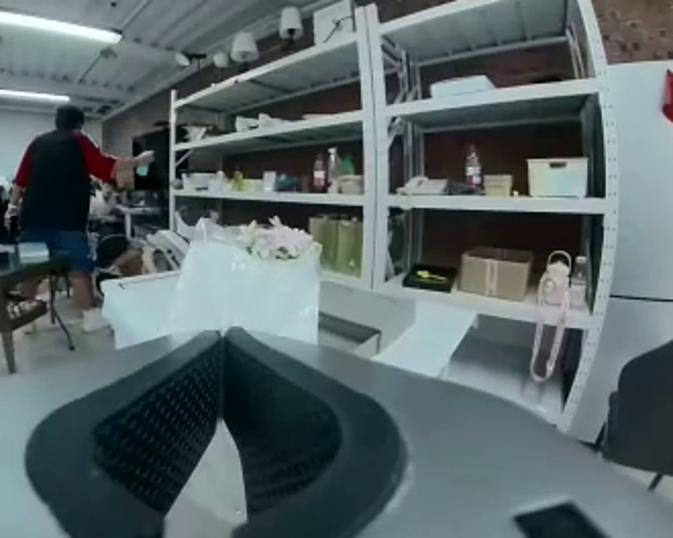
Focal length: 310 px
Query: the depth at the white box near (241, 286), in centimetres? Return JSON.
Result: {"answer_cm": 12.5}
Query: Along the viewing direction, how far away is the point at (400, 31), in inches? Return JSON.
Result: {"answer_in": 50.8}
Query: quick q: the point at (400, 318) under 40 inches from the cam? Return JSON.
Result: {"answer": true}
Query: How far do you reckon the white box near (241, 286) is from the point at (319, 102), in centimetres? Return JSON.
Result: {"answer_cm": 245.5}
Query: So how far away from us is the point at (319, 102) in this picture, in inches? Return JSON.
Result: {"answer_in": 87.3}
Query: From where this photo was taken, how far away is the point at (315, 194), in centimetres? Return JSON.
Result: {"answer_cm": 171.0}
